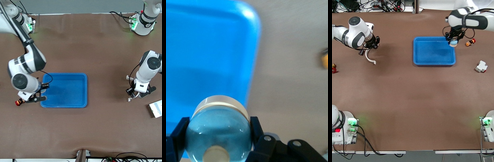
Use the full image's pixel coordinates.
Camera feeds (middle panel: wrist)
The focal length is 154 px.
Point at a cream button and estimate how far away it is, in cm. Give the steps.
Pixel: (216, 155)
Endpoints: (204, 153), (228, 153)
Apparent size = 228 − 204 = 24 px
True size ≈ 1.8 cm
Distance = focal length × true size ÷ apparent size = 154 × 1.8 ÷ 24 = 11.5 cm
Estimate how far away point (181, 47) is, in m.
0.231
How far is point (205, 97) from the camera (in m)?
0.257
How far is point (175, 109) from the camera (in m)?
0.267
